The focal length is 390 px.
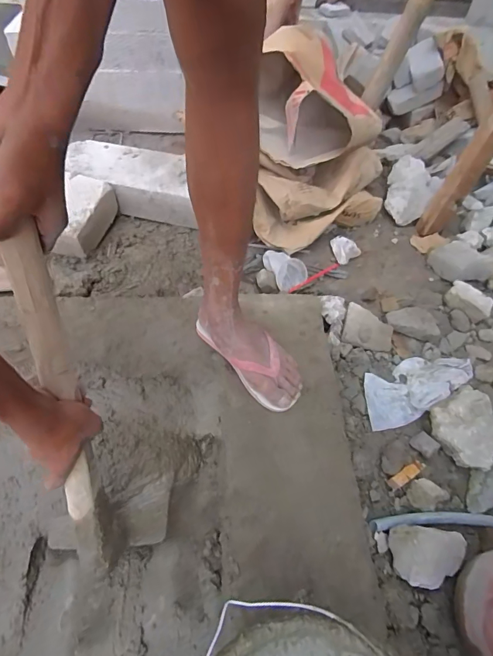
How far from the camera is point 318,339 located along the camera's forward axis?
762mm

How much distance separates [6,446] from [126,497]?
0.219 m

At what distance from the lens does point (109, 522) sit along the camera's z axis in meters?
0.532

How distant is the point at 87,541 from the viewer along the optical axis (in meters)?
0.506

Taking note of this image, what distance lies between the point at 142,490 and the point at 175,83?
3.860ft

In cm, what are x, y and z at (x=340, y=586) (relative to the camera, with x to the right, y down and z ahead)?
(12.2, 33.7, 50.6)

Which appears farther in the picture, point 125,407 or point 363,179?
point 363,179

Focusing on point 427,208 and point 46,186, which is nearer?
point 46,186

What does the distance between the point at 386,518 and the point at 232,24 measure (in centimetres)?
65.4

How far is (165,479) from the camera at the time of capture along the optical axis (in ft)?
2.035

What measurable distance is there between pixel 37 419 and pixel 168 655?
0.409m

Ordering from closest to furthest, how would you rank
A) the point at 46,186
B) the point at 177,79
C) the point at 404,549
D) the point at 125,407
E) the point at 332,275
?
the point at 46,186
the point at 404,549
the point at 125,407
the point at 332,275
the point at 177,79

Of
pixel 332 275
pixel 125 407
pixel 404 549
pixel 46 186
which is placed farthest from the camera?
pixel 332 275

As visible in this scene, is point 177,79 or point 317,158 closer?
point 317,158

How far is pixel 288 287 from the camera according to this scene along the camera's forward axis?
944mm

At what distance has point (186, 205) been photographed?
1019 millimetres

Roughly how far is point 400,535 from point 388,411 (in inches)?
8.50

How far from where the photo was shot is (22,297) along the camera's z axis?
1.202ft

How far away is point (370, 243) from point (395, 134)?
0.595 meters

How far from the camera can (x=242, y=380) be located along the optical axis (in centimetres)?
67.9

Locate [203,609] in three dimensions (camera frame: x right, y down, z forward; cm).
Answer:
(-6.1, 40.3, 55.5)

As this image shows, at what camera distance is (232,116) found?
1.432 ft

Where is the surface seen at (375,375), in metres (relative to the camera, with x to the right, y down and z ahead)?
(0.251, 0.092, 0.757)
